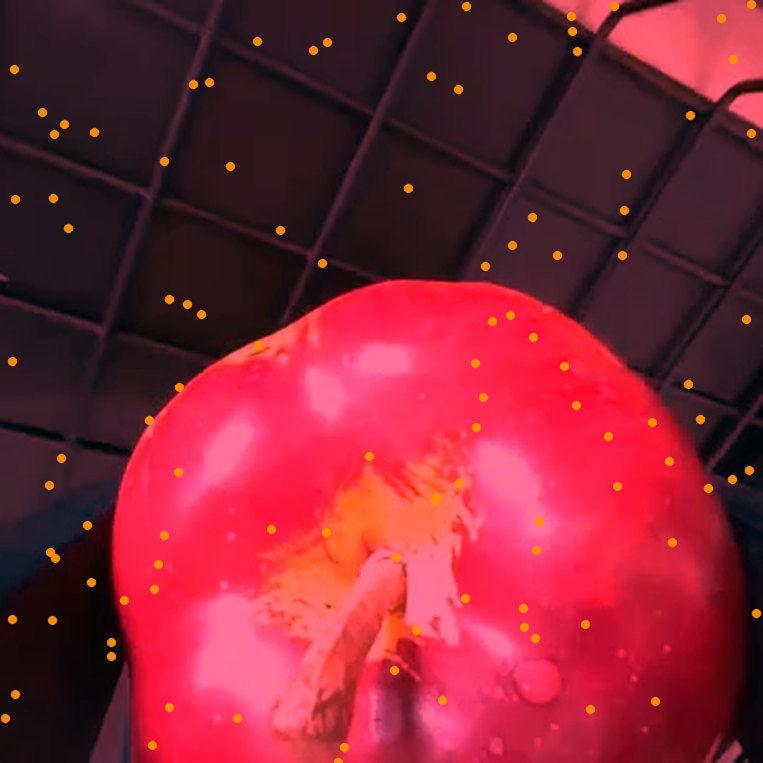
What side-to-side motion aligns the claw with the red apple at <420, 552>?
0.4 cm to the left
